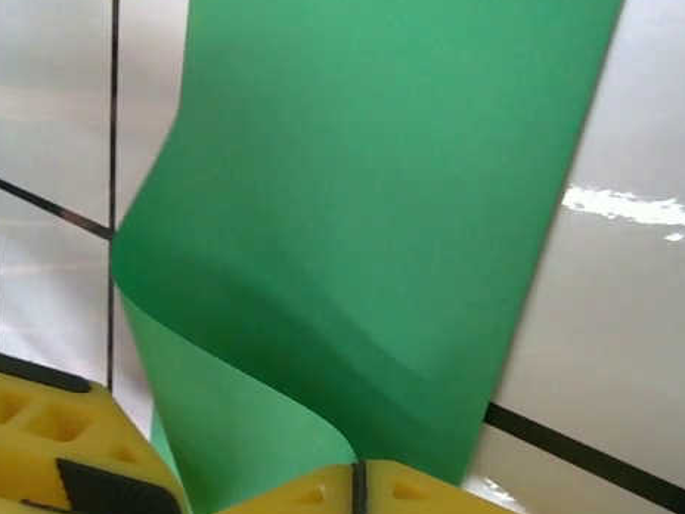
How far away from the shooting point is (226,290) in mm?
138

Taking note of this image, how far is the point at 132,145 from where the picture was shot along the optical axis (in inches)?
6.31

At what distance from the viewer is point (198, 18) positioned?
0.14m

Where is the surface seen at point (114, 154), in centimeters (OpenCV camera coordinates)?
(-6.5, -2.9, 16.7)

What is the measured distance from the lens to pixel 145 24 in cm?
14.9

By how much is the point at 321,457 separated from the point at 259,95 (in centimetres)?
7.4

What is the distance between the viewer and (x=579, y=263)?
0.272 ft

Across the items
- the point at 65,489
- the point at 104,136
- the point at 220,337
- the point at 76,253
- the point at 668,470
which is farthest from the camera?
the point at 76,253

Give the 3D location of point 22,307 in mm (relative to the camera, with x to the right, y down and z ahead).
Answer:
(-125, 20, 228)

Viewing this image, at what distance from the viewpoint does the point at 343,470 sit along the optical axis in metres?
0.08

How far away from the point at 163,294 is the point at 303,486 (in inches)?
3.26

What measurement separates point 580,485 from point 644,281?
0.03 meters

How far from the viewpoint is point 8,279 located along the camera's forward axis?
0.768 ft

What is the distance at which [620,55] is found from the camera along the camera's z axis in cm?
7.7

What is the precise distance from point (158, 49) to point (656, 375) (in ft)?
0.43

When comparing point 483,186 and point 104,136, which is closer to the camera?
point 483,186

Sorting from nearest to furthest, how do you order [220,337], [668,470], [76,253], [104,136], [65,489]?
[668,470]
[65,489]
[220,337]
[104,136]
[76,253]

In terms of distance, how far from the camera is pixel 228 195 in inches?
5.30

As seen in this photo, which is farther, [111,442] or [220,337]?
[220,337]

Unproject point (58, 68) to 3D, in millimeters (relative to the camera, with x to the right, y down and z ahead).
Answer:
(-89, -59, 184)

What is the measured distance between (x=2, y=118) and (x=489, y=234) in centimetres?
20.2

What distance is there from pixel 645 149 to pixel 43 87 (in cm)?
18.5

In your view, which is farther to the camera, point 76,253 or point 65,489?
point 76,253
